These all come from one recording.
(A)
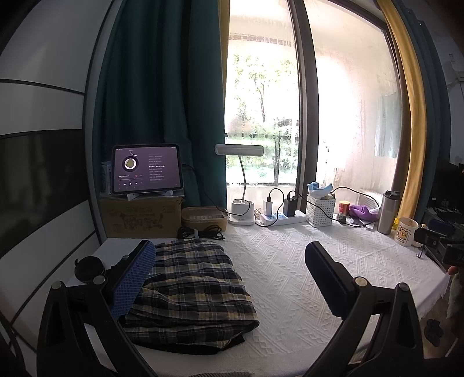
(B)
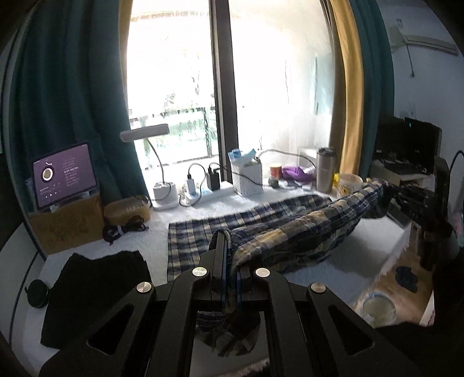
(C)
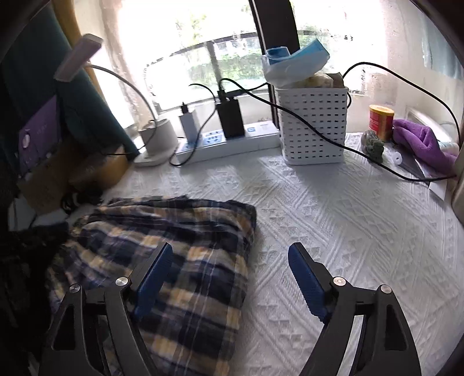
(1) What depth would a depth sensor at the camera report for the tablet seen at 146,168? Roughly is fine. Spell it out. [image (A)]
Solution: fifty-five centimetres
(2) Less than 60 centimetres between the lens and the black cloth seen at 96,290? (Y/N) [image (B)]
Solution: Y
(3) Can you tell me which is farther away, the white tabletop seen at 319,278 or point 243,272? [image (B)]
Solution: the white tabletop seen at 319,278
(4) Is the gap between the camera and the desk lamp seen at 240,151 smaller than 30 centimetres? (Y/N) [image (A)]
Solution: N
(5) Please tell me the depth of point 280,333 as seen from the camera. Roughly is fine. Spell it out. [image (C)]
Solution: eleven centimetres
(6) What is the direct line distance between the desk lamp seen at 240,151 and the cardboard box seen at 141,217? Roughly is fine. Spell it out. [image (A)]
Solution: thirty-eight centimetres
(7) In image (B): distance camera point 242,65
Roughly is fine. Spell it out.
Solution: sixty-one centimetres
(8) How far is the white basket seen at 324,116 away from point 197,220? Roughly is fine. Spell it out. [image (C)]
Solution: twenty centimetres
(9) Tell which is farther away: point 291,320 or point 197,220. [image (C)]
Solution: point 197,220
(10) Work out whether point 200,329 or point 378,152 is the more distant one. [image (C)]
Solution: point 378,152
